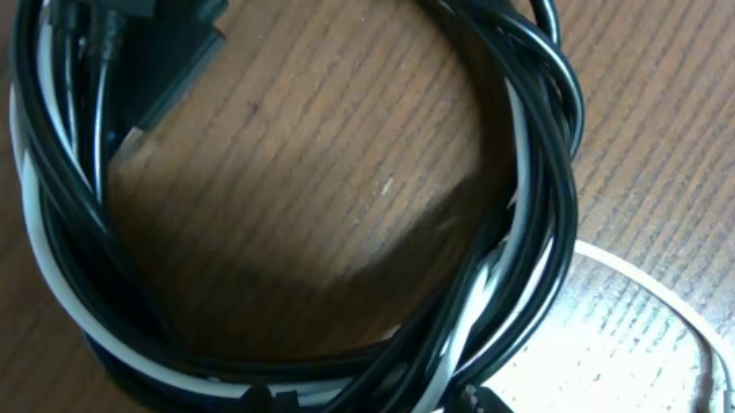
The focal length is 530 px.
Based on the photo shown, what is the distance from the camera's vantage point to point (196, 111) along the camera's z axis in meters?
0.125

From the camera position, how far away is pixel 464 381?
104 mm

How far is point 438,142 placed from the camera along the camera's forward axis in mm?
129

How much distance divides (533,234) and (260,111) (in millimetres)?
68

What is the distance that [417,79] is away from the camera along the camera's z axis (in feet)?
0.424

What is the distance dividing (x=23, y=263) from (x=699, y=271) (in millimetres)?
163

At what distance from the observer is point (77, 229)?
0.344 ft

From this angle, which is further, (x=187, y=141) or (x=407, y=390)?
(x=187, y=141)

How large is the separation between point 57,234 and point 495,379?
10.1 cm

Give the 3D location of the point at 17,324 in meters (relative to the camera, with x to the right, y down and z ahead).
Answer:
(-0.080, 0.027, 0.119)

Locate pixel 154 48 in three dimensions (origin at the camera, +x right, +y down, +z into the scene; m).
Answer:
(-0.045, -0.033, 0.112)

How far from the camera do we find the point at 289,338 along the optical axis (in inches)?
4.85

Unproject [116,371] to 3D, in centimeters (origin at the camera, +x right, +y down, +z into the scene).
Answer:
(-5.1, 3.4, 10.7)

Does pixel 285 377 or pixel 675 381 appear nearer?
pixel 285 377

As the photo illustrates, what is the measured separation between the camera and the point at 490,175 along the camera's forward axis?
129 millimetres

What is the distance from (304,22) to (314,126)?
25 mm

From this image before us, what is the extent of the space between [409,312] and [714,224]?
0.266ft

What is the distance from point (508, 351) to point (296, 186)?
6.0cm

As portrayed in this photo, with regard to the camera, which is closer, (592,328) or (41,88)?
(41,88)

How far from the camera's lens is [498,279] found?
0.107m

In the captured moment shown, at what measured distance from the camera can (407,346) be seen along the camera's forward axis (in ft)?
0.340
